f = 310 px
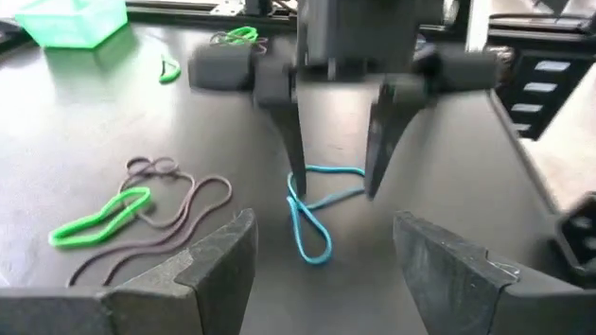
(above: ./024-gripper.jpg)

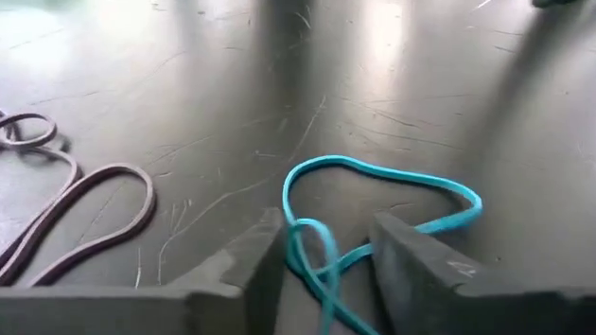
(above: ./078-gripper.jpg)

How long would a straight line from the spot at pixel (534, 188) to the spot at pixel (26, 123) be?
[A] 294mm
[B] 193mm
B
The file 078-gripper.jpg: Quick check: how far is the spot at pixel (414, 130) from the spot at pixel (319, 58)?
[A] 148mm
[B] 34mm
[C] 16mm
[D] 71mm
D
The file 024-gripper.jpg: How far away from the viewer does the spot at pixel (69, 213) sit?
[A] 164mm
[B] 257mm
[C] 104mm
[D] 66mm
B
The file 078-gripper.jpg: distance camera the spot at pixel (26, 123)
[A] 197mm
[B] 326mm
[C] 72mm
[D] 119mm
D
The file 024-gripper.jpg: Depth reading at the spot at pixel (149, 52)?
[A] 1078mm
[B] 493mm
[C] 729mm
B
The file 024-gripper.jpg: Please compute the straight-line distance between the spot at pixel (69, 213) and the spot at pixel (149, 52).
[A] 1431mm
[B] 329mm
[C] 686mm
B
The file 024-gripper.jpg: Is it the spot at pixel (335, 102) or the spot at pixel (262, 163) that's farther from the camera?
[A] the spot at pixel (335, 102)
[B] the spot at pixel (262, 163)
A
